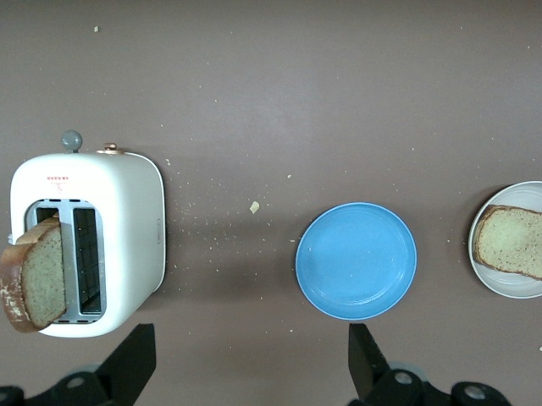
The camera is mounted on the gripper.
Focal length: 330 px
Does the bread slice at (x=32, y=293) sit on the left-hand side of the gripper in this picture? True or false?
True

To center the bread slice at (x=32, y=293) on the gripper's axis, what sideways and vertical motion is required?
To center the bread slice at (x=32, y=293) on the tool axis, the gripper moves 0.232 m left and 0.039 m down.

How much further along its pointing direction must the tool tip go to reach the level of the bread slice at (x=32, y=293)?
The approach-axis offset between the TCP and the bread slice at (x=32, y=293) is 0.158 m.

